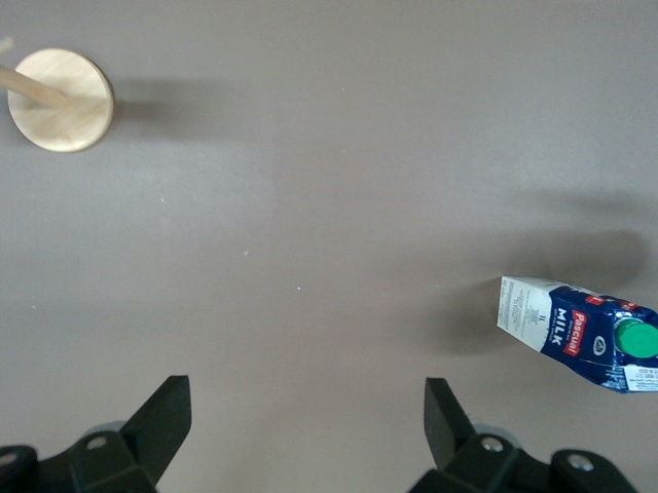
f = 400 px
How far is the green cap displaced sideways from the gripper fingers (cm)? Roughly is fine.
right 28

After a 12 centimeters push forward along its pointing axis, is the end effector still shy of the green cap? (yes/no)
yes

